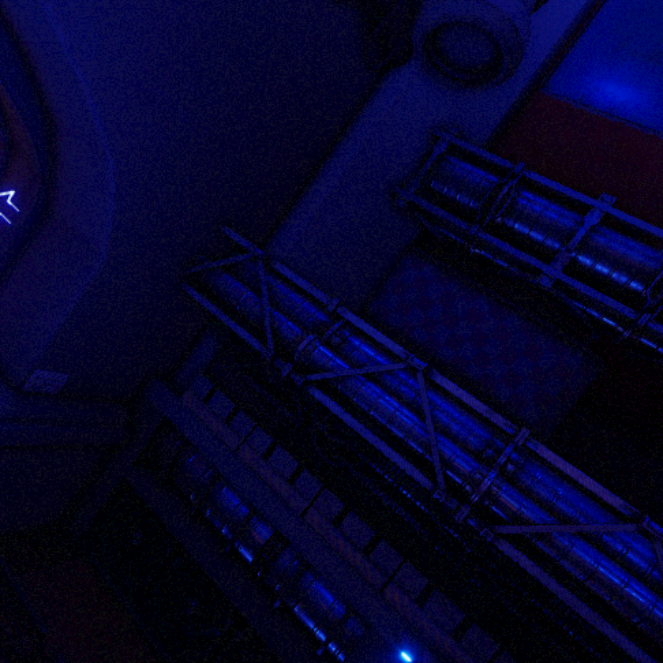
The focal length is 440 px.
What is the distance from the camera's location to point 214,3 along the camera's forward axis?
352 inches

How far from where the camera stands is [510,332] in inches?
537

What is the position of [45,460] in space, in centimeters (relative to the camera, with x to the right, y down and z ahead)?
(-761, 346, 1129)

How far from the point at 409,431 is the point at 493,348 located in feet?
18.9

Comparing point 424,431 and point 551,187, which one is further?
point 551,187

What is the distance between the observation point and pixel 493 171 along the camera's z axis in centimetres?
1580

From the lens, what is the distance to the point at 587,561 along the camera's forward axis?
25.4ft

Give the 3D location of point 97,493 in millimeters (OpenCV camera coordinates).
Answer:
(-7240, 5026, 13084)

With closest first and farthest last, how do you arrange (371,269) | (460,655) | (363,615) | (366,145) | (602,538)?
(602,538)
(460,655)
(363,615)
(366,145)
(371,269)

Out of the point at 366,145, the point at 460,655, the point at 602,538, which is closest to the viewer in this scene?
the point at 602,538

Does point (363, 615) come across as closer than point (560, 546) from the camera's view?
No

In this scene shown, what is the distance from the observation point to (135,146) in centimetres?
921

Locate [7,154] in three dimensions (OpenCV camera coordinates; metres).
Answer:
(-8.49, -4.58, 11.61)

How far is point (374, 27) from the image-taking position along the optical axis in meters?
12.2

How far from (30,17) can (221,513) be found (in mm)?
11458

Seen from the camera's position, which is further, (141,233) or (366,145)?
(366,145)

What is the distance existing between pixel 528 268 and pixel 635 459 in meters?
11.1

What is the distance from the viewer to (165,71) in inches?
350

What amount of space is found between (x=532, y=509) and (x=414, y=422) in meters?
2.78

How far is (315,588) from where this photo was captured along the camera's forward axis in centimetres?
1074

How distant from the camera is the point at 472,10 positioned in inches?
380

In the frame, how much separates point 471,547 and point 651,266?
8.73 meters

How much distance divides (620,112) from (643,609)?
14.9 meters
